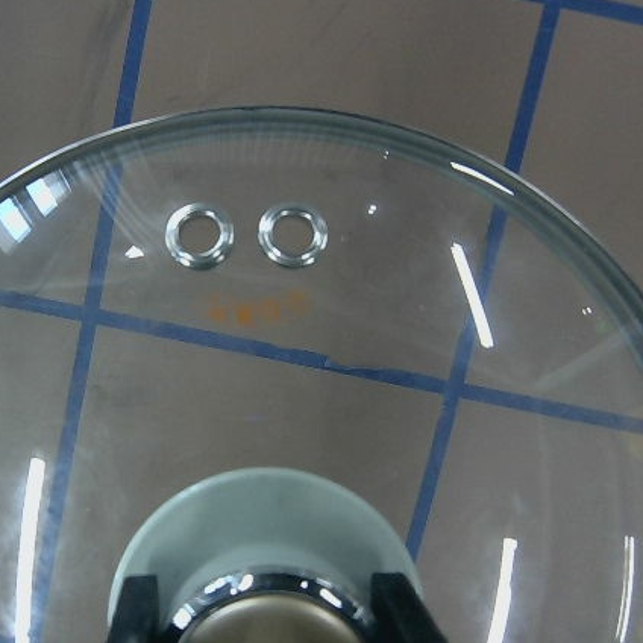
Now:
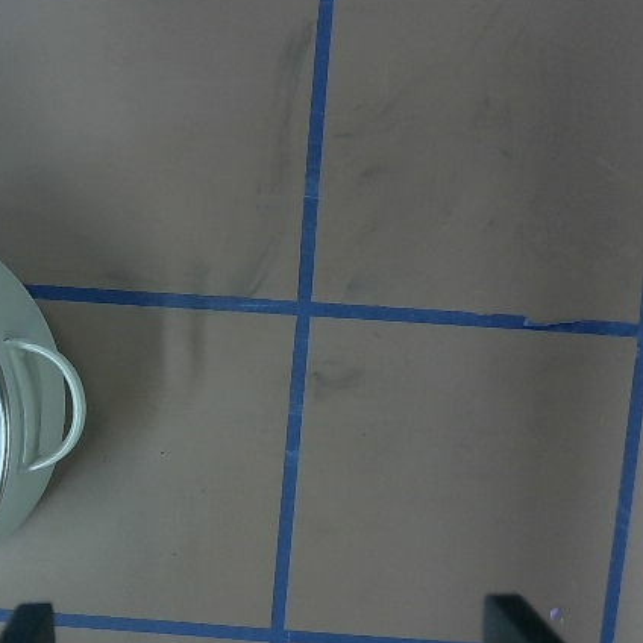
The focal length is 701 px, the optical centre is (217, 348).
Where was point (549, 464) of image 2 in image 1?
hidden
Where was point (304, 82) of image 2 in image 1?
[114, 62]
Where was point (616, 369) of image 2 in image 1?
[417, 424]
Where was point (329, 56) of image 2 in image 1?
[146, 36]
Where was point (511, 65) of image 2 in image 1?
[349, 76]
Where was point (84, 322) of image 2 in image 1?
out of view
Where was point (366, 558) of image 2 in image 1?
hidden
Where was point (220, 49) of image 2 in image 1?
[24, 10]
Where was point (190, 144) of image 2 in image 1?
out of view
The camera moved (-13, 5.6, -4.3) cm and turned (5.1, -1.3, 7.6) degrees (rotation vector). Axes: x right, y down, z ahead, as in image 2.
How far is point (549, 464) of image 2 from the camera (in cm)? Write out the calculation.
Same point in image 1: hidden, so can't triangulate
Depth ≈ 49.3 cm
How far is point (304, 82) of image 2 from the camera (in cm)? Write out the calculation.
Same point in image 1: (114, 62)
Lens distortion: small
With the camera's turn undone = (114, 62) rotated by (-5.1, 1.3, -7.6) degrees = (101, 147)
Parallax in x = 101 − 304 = -203 px
Pixels from centre = 101 − 217 = -116 px
Depth = (focal length × move right − pixels from centre × move ahead) / parallax = (701 × (-13) − (-116) × (-4.3)) / (-203) = (-9113 − 498.8) / (-203) = -9611.8 / (-203) = 47.3 cm
